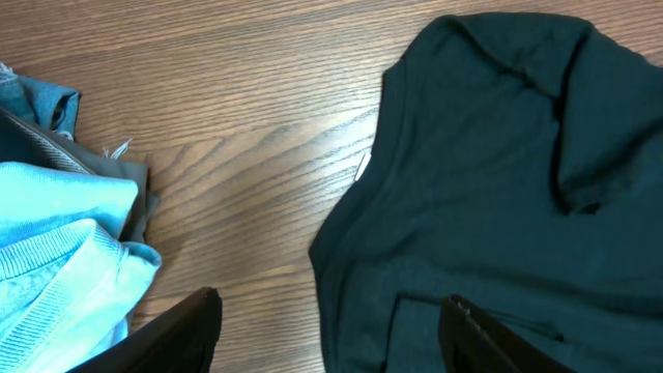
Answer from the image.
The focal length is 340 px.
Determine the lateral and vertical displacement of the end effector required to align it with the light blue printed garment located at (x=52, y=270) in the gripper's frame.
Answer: 13.9 cm left / 3.8 cm down.
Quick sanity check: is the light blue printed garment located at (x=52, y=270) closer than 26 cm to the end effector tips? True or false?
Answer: True.
